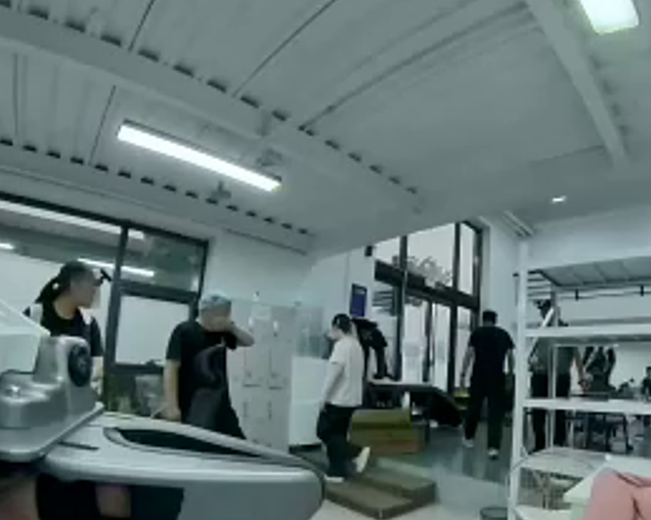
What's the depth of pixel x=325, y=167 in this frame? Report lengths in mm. Approx. 3153 mm
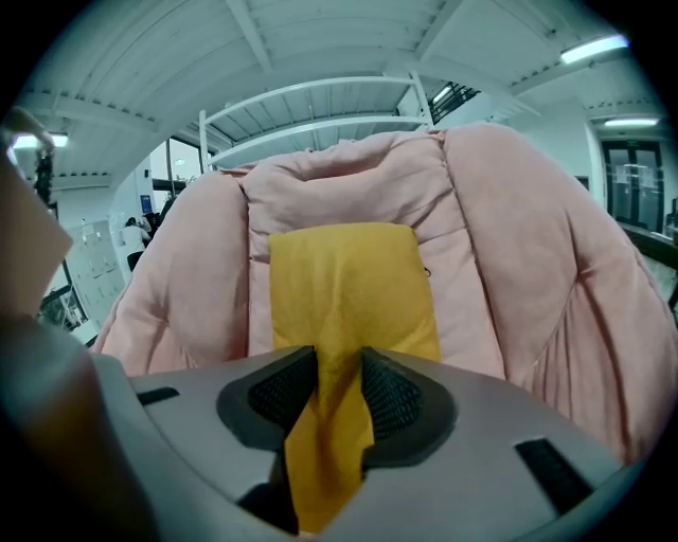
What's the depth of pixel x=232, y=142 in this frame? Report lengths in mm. Approx. 1400 mm
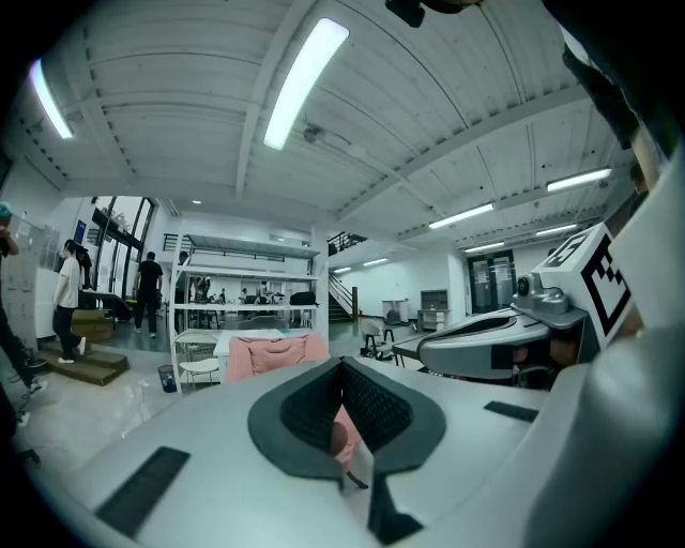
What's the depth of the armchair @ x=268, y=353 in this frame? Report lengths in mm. Approx. 945 mm
